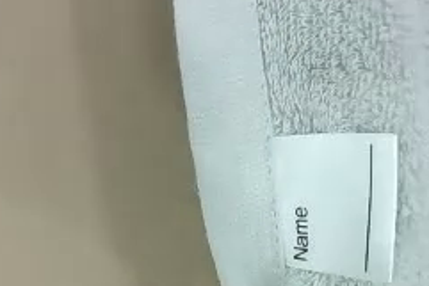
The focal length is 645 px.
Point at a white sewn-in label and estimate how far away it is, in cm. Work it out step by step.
Pixel: (337, 206)
Edges: (334, 134), (334, 274)
Span in the image = 274 - 134 = 140 px
Actual span ~ 3.5 cm
Distance from the camera = focal length * actual span / span in the image = 645 * 3.5 / 140 = 16.1 cm
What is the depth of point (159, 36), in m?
0.15
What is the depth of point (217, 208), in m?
0.14
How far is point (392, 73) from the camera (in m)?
0.15
